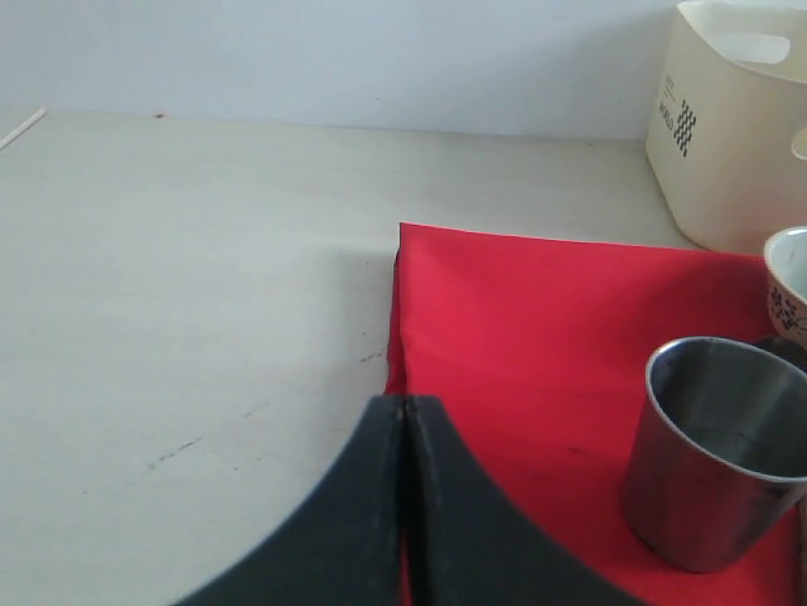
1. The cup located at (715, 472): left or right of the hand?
Right
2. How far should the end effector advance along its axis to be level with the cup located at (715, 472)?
9.1 centimetres
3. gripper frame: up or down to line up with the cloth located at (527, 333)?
Down
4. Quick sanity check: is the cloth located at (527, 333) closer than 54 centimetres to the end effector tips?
Yes
